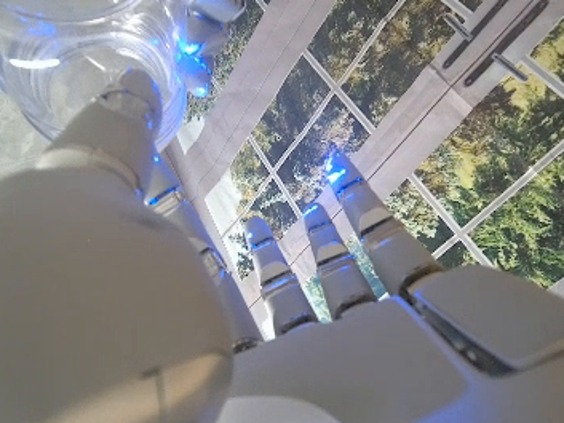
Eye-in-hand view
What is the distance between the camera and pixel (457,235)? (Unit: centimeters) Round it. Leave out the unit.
51
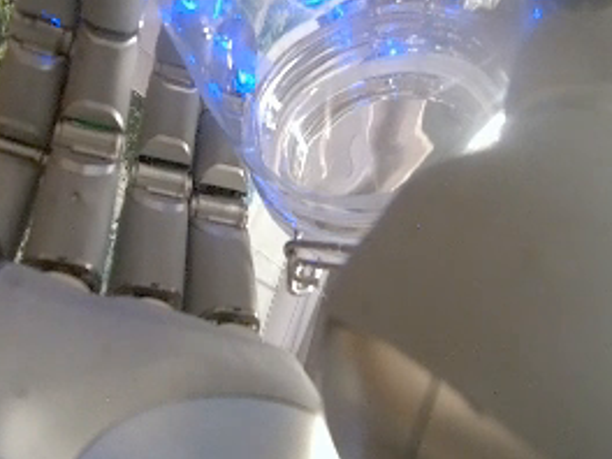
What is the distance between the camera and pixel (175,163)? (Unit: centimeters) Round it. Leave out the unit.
11
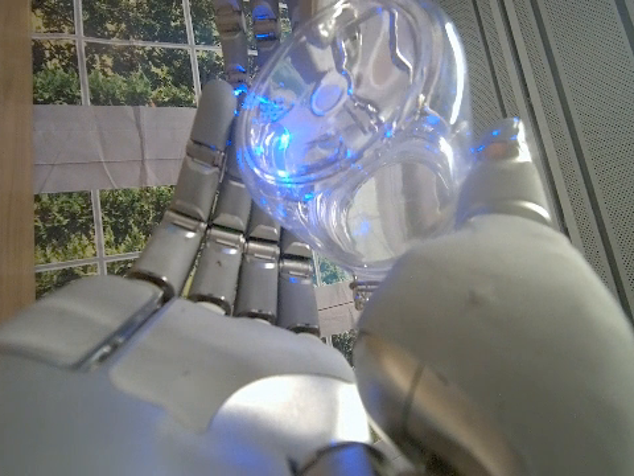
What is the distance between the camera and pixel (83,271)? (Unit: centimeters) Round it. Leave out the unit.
47
